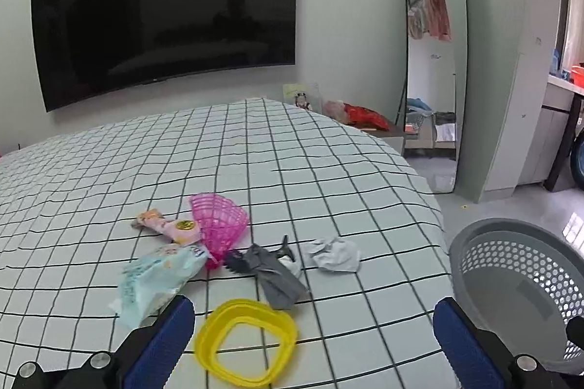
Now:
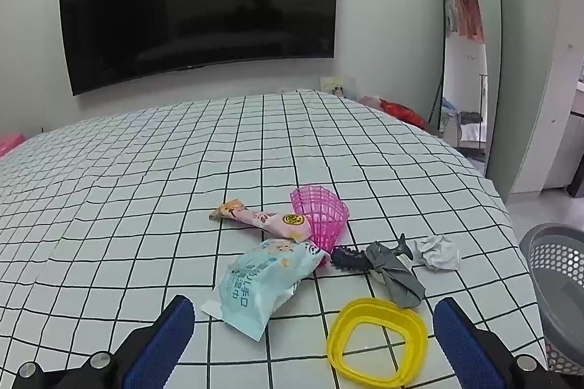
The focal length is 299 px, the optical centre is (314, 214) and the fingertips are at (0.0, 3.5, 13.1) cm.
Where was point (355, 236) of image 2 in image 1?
[256, 239]
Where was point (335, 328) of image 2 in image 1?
[207, 327]
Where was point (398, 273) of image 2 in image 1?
[273, 275]
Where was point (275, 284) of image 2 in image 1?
[156, 283]
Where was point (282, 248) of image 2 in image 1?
[170, 251]
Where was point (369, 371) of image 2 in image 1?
[238, 370]
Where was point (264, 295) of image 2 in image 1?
[143, 293]
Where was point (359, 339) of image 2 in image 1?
[235, 338]
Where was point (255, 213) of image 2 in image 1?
[164, 220]
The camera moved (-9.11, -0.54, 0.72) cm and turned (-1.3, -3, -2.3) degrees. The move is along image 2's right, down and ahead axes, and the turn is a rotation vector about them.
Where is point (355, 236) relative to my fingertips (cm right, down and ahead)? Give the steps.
Match in image 1: (256, 239)
Lens distortion: small
Without the rotation = (256, 239) rotated by (1.3, 3, 2.3) degrees = (271, 230)
Shift in x = 271 - 355 = -84 px
Pixels from centre = 271 - 314 = -43 px
Depth = (focal length * move right - pixels from centre * move ahead) / shift = (299 * (-9.11) - (-43) * 0.72) / (-84) = (-2723.89 - (-30.96)) / (-84) = -2692.93 / (-84) = 32.1 cm
Right of the camera = (x - centre x) * depth / focal length = (355 - 314) * 32.1 / 299 = 4.4 cm
Down from the camera = (y - centre y) * depth / focal length = (236 - 214) * 32.1 / 299 = 2.4 cm
From the fingertips = (right, down, depth) - fingertips = (4.4, 2.4, 32.1) - (0.0, 3.5, 13.1) = (4.4, -1.1, 19.0) cm
Between the fingers? no
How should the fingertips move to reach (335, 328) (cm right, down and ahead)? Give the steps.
Match in image 1: (207, 327)
Lens distortion: too large to triangulate
Depth by eye ≈ 21.3 cm
Right of the camera ≈ 1.6 cm
Down from the camera ≈ 8.6 cm
From the fingertips = (right, down, depth) - fingertips = (1.6, 8.6, 21.3) - (0.0, 3.5, 13.1) = (1.6, 5.1, 8.2) cm
Between the fingers? no
